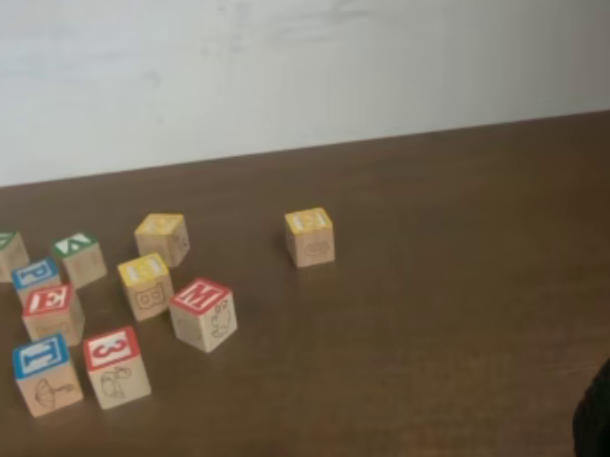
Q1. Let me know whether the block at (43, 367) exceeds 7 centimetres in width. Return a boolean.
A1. False

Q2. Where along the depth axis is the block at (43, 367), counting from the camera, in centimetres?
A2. About 32.4 centimetres.

